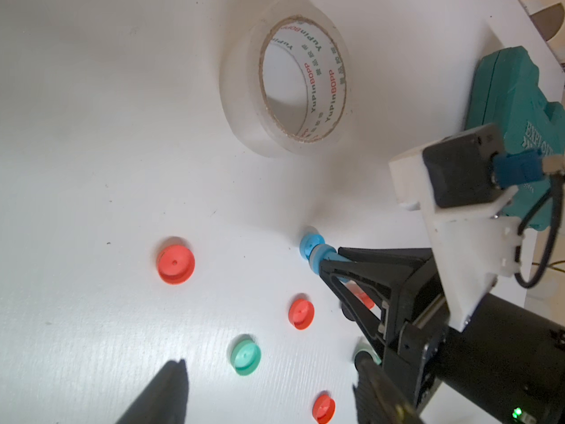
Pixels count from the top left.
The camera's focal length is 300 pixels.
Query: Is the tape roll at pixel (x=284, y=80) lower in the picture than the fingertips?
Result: No
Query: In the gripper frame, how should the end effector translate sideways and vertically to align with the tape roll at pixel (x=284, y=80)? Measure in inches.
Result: Right by 0.4 inches / up by 2.5 inches
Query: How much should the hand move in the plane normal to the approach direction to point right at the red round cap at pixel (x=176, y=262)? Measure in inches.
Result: Left by 2.7 inches / down by 1.7 inches
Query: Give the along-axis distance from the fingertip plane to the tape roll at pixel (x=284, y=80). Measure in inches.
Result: 8.3 inches
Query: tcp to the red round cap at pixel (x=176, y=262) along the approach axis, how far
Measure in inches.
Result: 4.5 inches
